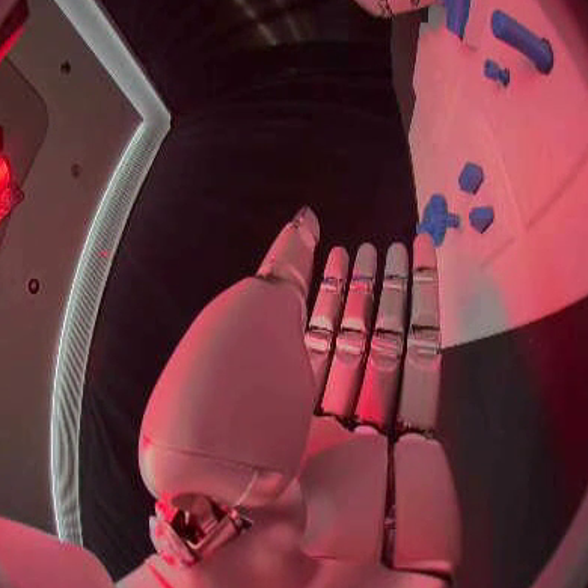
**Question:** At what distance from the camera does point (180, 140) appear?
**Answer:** The depth of point (180, 140) is 1.133m.

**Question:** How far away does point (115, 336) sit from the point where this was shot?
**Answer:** From where the picture was taken, point (115, 336) is about 0.792m away.

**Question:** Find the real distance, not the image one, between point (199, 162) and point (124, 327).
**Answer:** The actual distance between point (199, 162) and point (124, 327) is close to 0.814m.

